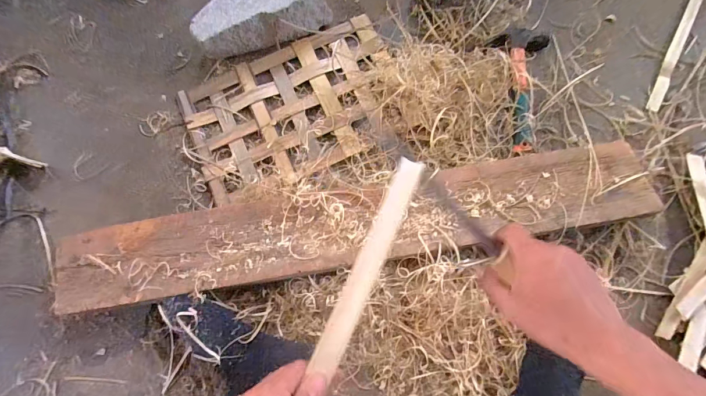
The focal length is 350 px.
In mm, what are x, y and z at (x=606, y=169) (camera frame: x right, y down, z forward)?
(353, -40, 493)

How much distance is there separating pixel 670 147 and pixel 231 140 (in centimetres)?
69.7

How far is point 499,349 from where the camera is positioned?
0.48 meters

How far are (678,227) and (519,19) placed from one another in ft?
1.32

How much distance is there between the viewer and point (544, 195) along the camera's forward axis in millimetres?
490

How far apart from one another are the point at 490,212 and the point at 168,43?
23.30 inches

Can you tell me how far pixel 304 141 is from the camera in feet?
1.82

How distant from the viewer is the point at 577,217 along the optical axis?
0.47m

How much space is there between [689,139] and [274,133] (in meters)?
0.65

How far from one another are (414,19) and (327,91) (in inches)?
7.88

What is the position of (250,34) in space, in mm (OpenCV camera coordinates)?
(-164, -264, 570)

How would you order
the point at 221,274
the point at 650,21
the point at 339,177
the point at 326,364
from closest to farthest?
the point at 326,364 < the point at 221,274 < the point at 339,177 < the point at 650,21

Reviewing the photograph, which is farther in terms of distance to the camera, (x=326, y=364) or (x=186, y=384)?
(x=186, y=384)

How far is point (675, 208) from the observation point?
0.53 m

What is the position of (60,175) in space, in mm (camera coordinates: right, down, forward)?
(-459, -35, 556)

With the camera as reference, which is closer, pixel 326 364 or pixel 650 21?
pixel 326 364

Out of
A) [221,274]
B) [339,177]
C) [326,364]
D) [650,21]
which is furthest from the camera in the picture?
[650,21]

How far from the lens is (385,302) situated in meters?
0.48

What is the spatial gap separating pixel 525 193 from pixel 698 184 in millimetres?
272

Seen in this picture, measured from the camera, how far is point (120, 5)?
61.9 cm

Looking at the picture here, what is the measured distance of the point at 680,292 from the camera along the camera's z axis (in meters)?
0.50

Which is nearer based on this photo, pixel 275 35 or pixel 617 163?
pixel 617 163

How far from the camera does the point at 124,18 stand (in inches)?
24.20
